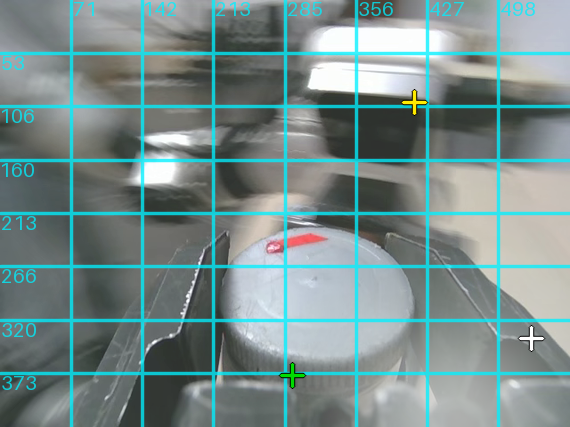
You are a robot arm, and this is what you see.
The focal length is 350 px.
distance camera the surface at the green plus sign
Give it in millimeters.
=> ~68 mm.
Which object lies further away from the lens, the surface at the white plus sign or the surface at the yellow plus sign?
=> The surface at the yellow plus sign.
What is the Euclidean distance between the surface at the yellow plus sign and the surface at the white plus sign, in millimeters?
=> ~74 mm.
